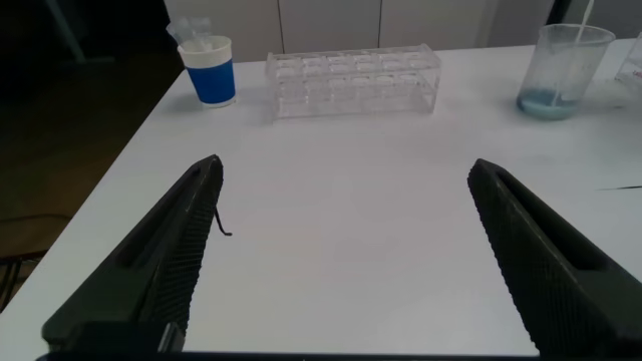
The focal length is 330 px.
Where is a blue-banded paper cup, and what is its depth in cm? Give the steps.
Position in the image: (208, 63)
Opposite edges: (189, 73), (232, 70)
Apparent size = √((232 − 189)² + (73 − 70)²) = 43 px
Actual size ≈ 6.3 cm
Distance = focal length × actual size ÷ apparent size = 330 × 6.3 ÷ 43 = 48.3 cm
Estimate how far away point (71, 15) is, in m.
2.692
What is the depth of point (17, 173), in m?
1.699
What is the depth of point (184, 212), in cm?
8.6
